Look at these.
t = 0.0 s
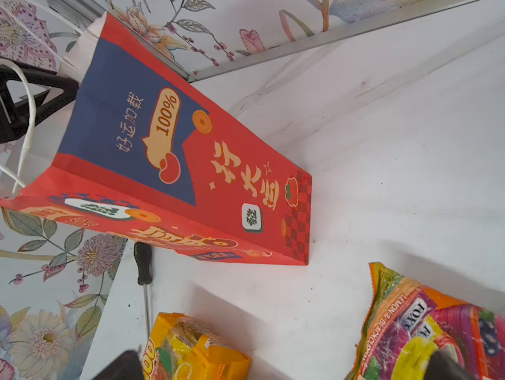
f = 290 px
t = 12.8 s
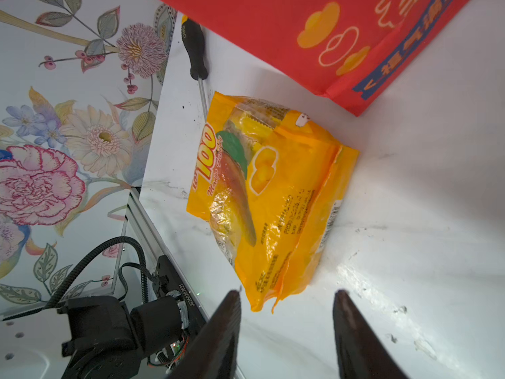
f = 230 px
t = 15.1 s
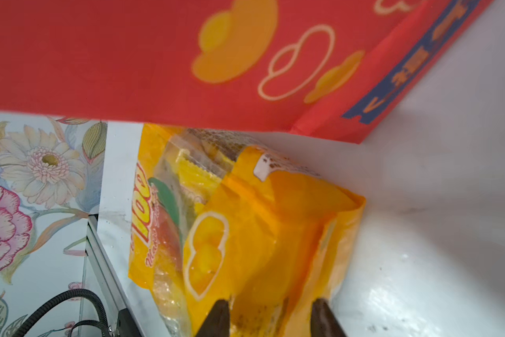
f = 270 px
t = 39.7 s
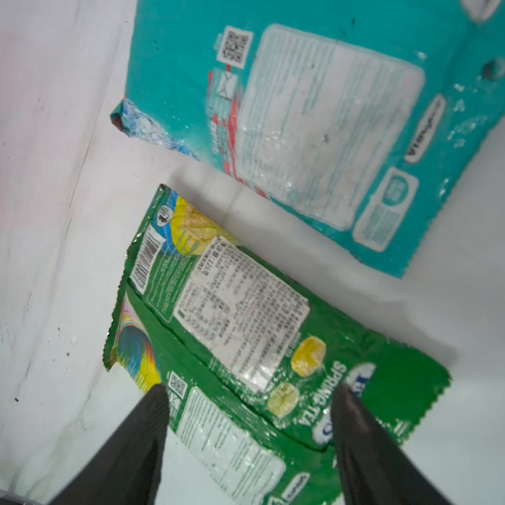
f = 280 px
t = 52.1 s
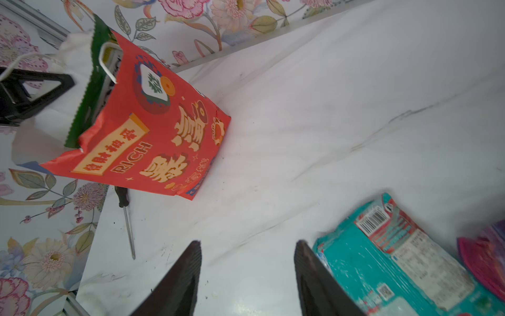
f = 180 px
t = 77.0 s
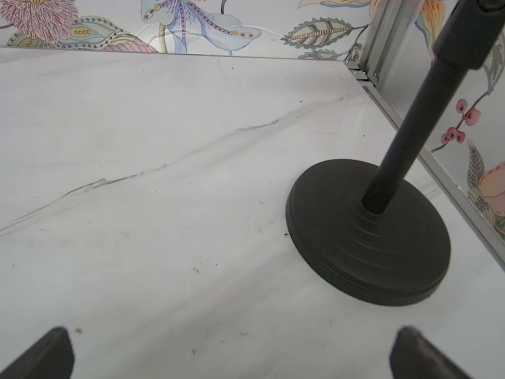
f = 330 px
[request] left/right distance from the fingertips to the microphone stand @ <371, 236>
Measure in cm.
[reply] 9.7 centimeters to the right
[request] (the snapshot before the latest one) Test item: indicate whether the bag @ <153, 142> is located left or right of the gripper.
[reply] left
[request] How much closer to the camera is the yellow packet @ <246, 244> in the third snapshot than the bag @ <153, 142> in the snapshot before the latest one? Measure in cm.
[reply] 13.1 centimeters
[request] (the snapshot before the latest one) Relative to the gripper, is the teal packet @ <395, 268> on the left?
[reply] no
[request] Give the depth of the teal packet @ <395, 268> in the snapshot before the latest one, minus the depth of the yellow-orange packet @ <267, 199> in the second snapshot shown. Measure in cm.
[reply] 4.0 centimeters
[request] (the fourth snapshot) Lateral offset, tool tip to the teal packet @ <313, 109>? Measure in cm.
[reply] 2.5 centimeters to the right
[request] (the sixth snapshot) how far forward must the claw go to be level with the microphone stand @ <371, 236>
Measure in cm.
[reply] 11.1 centimeters
